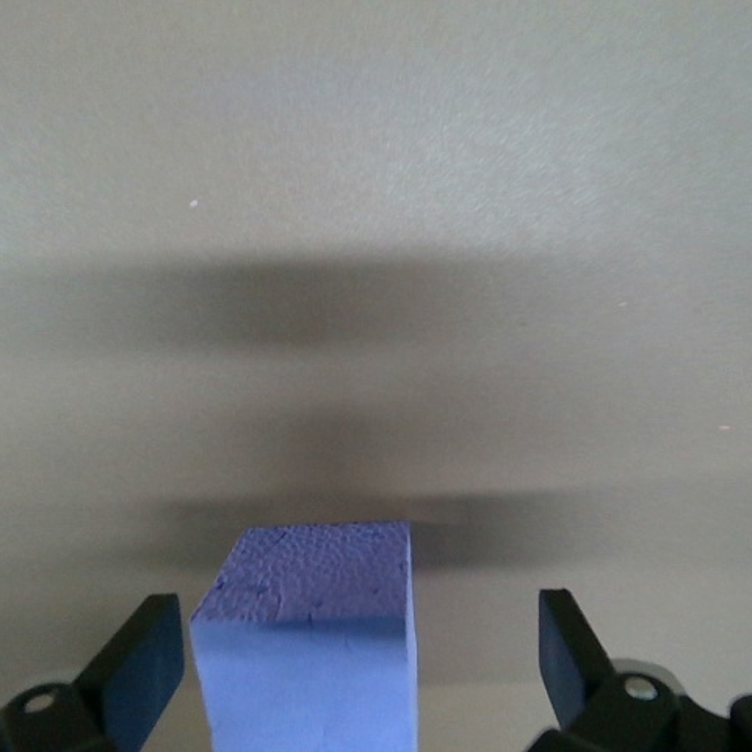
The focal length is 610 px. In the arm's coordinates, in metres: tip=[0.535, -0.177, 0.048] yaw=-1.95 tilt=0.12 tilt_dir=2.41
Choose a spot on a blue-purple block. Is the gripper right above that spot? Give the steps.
Blue-purple block: at (301, 627)
Going straight down, the gripper lands at: (364, 580)
Error right in the image: about -0.017 m
Error up in the image: about -0.008 m
Image right, in the arm's axes = (cos(yaw), sin(yaw)) = (cos(-1.95), sin(-1.95)) = (-0.370, -0.929)
Image up, in the arm's axes = (-sin(yaw), cos(yaw)) = (0.929, -0.370)
Move = error right * image right + error up * image up = -0.017 * (-0.370, -0.929) + (-0.008) * (0.929, -0.370) = (-0.001, 0.019) m
Goal = tip + move = (0.535, -0.177) + (-0.001, 0.019) = (0.534, -0.158) m
Length of the move = sqrt((-0.001)^2 + 0.019^2) = 0.019 m
Lined up (within 0.02 m)? 0.019 < 0.02, so yes
